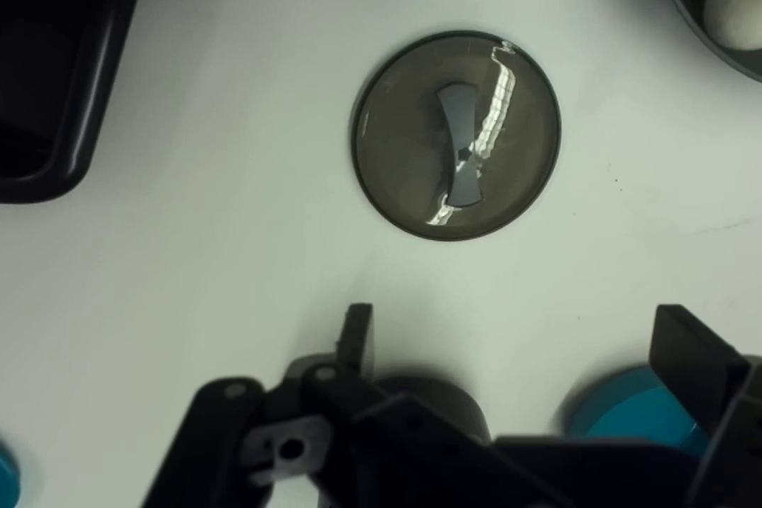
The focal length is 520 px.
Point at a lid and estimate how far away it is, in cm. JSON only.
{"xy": [456, 135], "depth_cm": 27.0}
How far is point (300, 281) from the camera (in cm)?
30.6
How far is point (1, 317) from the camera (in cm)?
29.1
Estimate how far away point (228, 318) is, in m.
0.31
